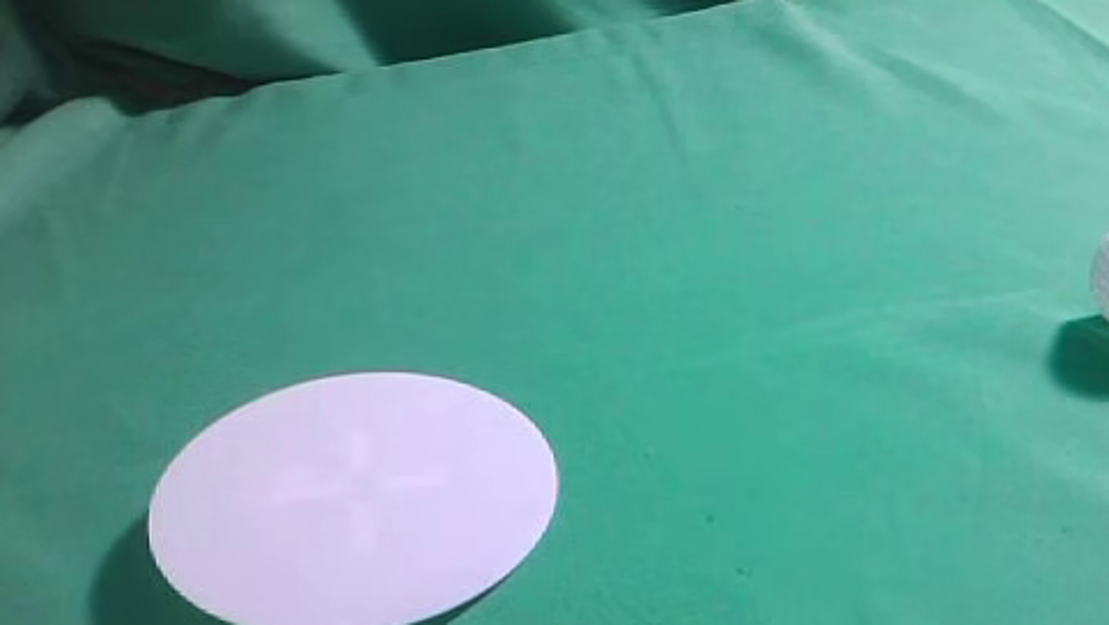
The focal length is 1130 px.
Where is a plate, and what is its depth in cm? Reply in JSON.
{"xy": [350, 506], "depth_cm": 33.6}
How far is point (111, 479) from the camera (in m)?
0.37
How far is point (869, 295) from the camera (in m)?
0.41
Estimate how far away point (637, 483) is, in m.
0.34
